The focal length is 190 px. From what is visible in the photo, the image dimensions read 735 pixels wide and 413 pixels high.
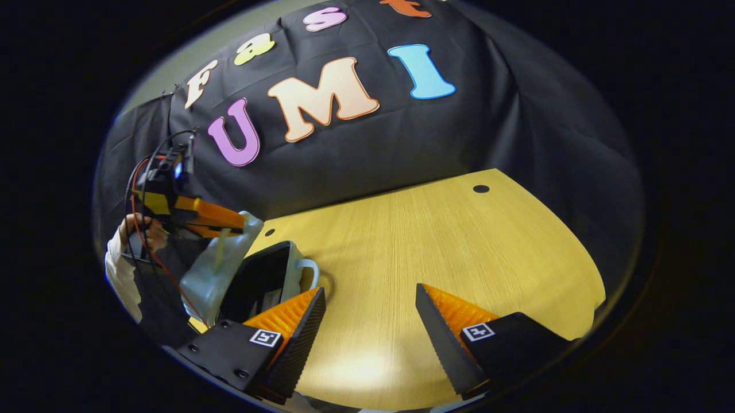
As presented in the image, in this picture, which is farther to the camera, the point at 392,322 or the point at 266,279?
the point at 266,279

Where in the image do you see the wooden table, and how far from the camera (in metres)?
(430, 241), 0.421 metres

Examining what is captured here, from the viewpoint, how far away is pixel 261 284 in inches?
17.49

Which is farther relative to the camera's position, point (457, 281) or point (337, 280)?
point (337, 280)

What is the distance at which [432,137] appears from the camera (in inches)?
22.20

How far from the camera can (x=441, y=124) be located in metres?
0.531

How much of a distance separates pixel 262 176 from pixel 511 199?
3.082 feet

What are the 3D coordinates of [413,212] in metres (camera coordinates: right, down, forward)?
(0.141, 0.000, 0.548)

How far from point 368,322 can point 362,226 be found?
1.116ft

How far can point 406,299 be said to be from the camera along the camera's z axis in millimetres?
306

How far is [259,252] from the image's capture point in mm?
461

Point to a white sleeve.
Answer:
(120, 273)

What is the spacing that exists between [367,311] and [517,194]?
1.831 ft

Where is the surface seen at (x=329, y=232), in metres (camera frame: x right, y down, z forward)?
(-0.127, 0.074, 0.604)

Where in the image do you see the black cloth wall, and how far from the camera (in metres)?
[373,149], 0.611 metres

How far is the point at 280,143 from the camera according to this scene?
61.1cm

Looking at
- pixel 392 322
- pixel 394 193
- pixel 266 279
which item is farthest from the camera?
pixel 394 193

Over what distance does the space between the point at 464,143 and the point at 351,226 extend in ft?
1.758

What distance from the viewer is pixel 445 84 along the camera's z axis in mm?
442

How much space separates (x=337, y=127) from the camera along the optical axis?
1.883ft
